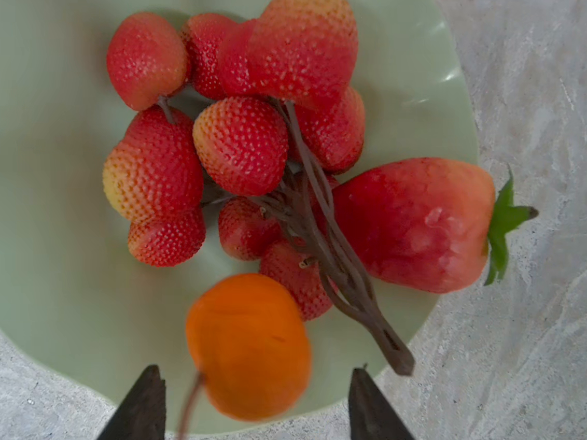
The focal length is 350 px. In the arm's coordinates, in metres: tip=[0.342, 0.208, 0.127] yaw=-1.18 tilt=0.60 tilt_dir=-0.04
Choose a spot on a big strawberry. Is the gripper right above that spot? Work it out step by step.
Big strawberry: pixel (414, 222)
Going straight down, the gripper lands at: (220, 285)
Offset right in the picture ≈ 0.077 m
Offset up in the picture ≈ 0.037 m
Picture right, in the arm's axes = (cos(yaw), sin(yaw)) = (cos(-1.18), sin(-1.18)) = (0.381, -0.925)
Picture up, in the arm's axes = (-sin(yaw), cos(yaw)) = (0.925, 0.381)
Move = offset right × picture right + offset up × picture up = 0.077 × (0.381, -0.925) + 0.037 × (0.925, 0.381) = (0.064, -0.057) m
New position = tip + move = (0.342, 0.208) + (0.064, -0.057) = (0.406, 0.151) m
Distance to move = √(0.064² + (-0.057)²) = 0.086 m
Lined up (within 0.02 m)? 0.086 ≥ 0.02, so no
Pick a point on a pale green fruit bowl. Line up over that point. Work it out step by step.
Pale green fruit bowl: pixel (42, 137)
Going straight down, the gripper lands at: (220, 285)
Offset right in the picture ≈ -0.082 m
Offset up in the picture ≈ 0.069 m
Picture right, in the arm's axes = (cos(yaw), sin(yaw)) = (cos(-1.18), sin(-1.18)) = (0.381, -0.925)
Picture up, in the arm's axes = (-sin(yaw), cos(yaw)) = (0.925, 0.381)
Move = offset right × picture right + offset up × picture up = -0.082 × (0.381, -0.925) + 0.069 × (0.925, 0.381) = (0.033, 0.102) m
New position = tip + move = (0.342, 0.208) + (0.033, 0.102) = (0.375, 0.310) m
Distance to move = √(0.033² + 0.102²) = 0.107 m
Lined up already (within 0.02 m)? 0.107 ≥ 0.02, so no
